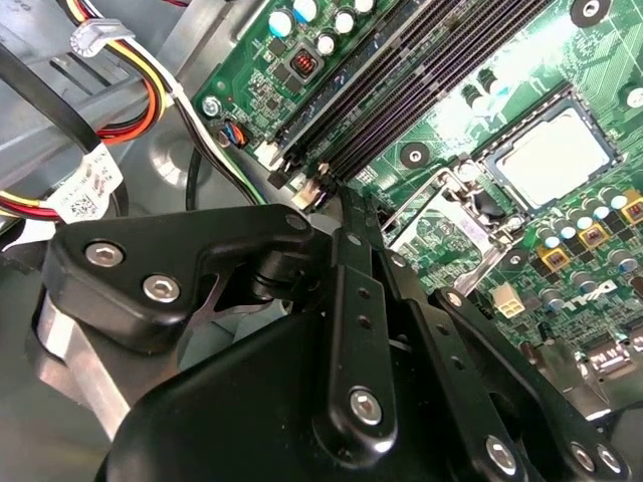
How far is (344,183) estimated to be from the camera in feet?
0.553

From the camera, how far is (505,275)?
200 millimetres

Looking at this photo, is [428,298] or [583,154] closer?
[428,298]

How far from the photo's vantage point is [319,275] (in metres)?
0.111

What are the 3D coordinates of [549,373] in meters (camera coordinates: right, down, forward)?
(0.123, 0.072, 0.211)

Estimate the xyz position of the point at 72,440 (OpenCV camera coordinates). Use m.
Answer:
(-0.102, 0.083, 0.161)

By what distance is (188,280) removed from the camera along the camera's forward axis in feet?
0.253

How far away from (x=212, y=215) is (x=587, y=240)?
16.4cm

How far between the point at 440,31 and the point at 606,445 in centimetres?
13.1

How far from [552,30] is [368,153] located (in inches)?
3.02

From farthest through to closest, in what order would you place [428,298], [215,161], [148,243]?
[215,161] → [428,298] → [148,243]

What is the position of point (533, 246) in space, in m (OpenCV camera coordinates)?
(0.102, 0.004, 0.188)

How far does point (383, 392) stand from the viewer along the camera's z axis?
2.70 inches

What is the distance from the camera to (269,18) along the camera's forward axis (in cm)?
13.7

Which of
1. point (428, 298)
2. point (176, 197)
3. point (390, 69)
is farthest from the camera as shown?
point (176, 197)

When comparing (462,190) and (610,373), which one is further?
(610,373)

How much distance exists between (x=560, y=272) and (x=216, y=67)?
0.185 m

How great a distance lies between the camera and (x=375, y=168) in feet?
0.564

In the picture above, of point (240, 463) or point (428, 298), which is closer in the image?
point (240, 463)

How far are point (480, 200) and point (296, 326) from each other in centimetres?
12.4

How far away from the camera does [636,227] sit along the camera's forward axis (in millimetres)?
179

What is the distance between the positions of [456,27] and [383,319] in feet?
0.362

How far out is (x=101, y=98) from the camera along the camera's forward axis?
0.118 m
